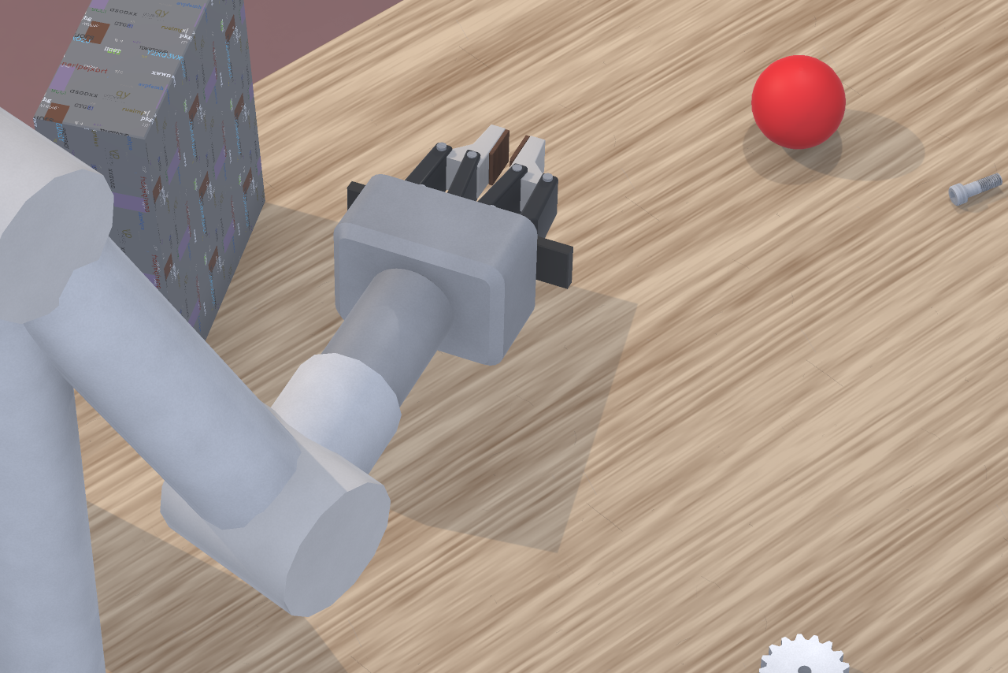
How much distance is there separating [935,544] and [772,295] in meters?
0.198

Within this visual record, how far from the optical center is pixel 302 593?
1.332 m

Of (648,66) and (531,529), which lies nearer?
(531,529)

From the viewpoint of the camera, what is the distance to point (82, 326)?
4.047ft

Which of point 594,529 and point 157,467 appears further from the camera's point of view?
point 594,529

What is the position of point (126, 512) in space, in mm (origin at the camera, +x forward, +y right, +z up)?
(1839, -210, -98)

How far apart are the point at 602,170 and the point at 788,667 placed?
1.258ft

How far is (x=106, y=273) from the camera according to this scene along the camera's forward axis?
1233 millimetres

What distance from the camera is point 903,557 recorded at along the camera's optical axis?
5.940 feet

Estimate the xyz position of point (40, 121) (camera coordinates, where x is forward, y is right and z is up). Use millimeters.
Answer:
(1739, -244, 113)

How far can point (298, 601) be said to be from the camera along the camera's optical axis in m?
1.334

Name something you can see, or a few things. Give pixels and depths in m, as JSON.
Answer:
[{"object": "box", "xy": [166, 138], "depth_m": 1.764}, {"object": "bolt", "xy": [972, 188], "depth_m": 1.971}]

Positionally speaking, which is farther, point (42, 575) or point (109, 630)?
point (109, 630)

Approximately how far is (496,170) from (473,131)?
0.505 m

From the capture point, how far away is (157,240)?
178.9 cm

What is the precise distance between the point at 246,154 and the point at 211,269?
0.246 feet

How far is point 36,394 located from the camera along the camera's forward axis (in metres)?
1.264

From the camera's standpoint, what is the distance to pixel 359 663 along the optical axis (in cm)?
177.2
